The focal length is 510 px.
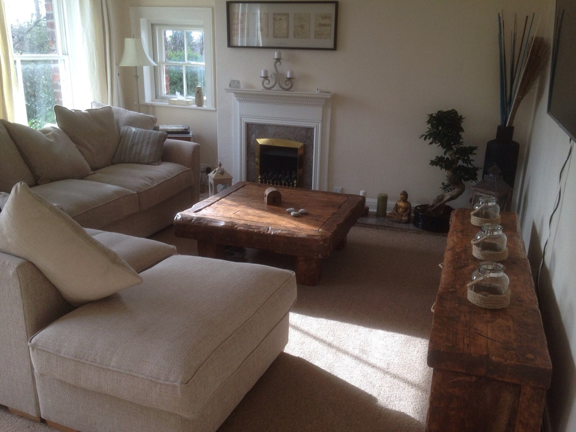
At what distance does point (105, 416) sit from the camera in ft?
5.82

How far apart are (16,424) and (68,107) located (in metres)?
3.67

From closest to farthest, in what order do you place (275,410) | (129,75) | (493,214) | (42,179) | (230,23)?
(275,410) < (493,214) < (42,179) < (230,23) < (129,75)

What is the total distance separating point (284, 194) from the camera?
3.71 meters

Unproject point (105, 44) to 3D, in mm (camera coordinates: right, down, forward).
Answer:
(-1766, -1660, 4973)

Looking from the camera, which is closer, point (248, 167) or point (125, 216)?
point (125, 216)

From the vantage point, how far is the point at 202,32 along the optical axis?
5215 mm

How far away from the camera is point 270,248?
10.0ft

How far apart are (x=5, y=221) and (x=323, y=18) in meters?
3.34

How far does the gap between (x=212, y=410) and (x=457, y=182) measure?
9.55 ft

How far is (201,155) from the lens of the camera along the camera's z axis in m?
5.48

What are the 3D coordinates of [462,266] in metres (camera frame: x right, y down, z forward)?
(0.73, 0.21, 2.15)

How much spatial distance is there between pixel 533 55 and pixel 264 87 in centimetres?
219

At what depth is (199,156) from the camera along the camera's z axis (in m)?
4.75

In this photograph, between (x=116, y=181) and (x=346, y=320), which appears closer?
(x=346, y=320)

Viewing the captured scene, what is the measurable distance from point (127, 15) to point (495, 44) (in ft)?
11.8

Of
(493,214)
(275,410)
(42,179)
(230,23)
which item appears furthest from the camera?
(230,23)

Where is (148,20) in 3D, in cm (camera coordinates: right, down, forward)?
(-144, -202, 530)

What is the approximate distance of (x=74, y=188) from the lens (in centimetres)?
337

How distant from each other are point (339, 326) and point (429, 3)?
2.77m

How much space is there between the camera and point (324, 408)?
2.05 m

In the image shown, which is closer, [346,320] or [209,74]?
[346,320]

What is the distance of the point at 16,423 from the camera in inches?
76.0
